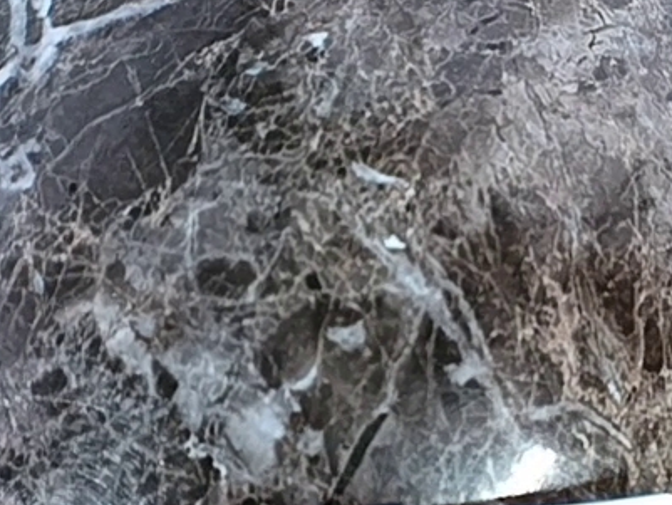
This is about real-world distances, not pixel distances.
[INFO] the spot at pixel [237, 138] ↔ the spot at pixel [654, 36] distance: 107 mm
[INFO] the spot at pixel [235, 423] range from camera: 99 mm
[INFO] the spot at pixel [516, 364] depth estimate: 106 mm
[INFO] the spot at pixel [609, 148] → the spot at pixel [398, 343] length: 64 mm
